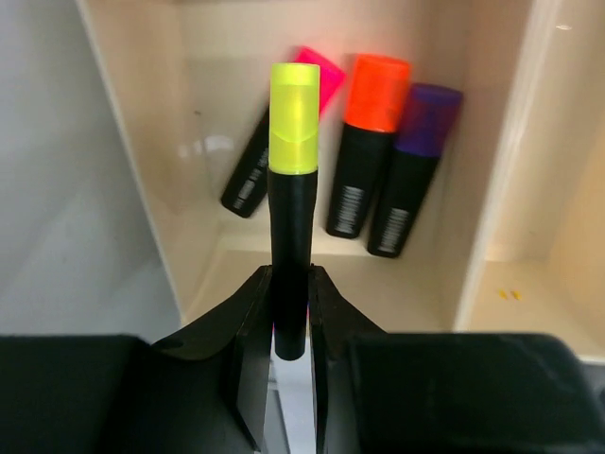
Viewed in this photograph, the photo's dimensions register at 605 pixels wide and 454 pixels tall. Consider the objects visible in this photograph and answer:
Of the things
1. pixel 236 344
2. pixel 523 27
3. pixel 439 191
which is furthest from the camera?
pixel 439 191

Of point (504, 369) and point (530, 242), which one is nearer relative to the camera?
point (504, 369)

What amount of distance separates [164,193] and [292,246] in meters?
0.09

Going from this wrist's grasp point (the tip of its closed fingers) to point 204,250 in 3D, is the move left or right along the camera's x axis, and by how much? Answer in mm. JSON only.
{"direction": "left", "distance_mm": 56}

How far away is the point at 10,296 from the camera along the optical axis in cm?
15.4

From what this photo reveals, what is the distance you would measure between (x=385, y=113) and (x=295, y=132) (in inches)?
3.56

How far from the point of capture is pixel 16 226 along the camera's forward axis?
0.16 m

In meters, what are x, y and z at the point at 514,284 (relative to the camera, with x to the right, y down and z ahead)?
(0.125, 0.034, 0.221)

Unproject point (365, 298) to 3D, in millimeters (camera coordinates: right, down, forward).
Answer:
(35, 42, 217)

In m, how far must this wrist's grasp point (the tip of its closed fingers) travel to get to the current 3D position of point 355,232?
0.08

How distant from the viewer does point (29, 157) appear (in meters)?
0.16

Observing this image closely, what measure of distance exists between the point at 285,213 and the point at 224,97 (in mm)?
116

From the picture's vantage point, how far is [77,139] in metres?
0.19

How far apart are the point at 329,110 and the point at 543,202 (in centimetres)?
13.6

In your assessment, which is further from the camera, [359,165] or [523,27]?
[359,165]

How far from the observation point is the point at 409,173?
197mm

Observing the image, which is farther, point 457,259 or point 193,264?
point 193,264

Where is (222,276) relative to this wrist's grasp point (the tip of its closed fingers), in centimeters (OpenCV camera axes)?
(-4.6, 1.3, 8.6)

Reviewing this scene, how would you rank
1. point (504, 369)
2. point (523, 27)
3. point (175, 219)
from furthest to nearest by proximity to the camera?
point (175, 219) > point (523, 27) > point (504, 369)

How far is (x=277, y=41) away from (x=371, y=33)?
46mm

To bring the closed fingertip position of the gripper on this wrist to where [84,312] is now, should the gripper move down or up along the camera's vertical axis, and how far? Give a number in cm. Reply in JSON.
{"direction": "down", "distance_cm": 2.7}

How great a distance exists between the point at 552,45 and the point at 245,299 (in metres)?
0.18

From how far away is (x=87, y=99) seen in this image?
194 millimetres

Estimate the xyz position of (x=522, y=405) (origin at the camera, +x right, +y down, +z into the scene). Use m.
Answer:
(0.018, 0.015, 0.030)

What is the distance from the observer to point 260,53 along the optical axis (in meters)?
0.19

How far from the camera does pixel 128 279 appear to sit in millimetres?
235

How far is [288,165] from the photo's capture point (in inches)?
4.33
